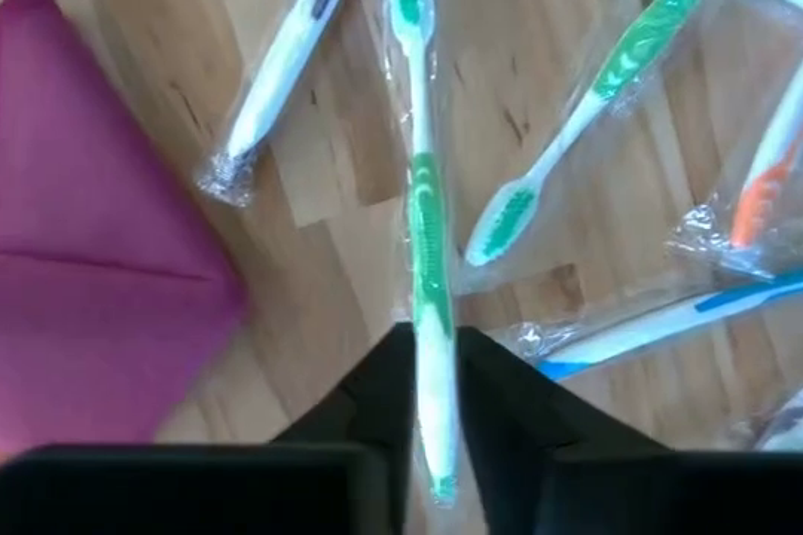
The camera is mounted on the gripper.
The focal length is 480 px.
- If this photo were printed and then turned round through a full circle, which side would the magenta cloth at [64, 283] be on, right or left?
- Left.
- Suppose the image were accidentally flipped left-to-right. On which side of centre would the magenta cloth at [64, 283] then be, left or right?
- Right.
